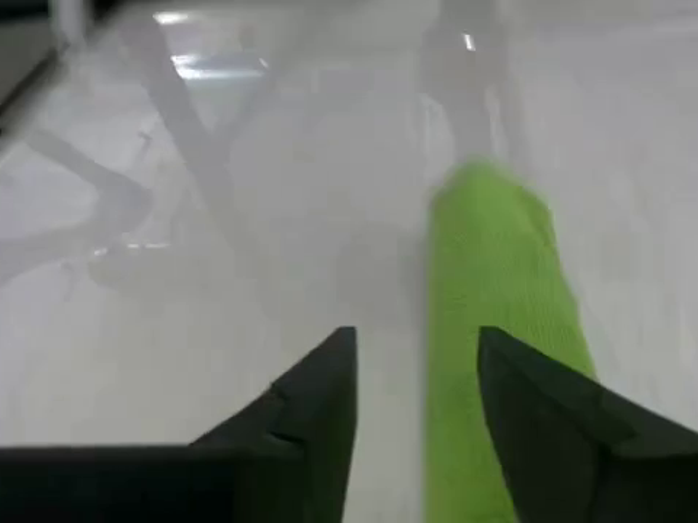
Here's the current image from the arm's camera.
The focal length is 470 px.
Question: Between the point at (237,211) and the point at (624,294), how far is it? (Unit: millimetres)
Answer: 200 mm

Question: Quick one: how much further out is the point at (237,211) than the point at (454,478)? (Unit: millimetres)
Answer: 139 mm

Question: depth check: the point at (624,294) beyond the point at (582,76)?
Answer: no

